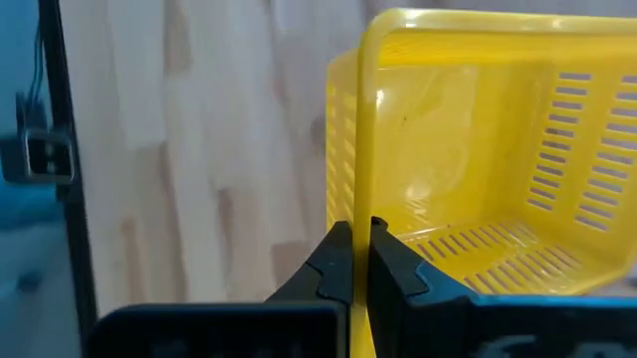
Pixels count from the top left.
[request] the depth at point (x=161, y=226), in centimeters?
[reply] 32.3
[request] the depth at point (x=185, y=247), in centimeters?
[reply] 32.1
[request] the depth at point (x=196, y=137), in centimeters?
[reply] 32.7
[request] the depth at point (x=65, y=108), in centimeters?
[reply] 33.3
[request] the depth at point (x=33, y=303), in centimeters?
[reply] 32.3
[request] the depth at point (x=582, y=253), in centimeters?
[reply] 18.7
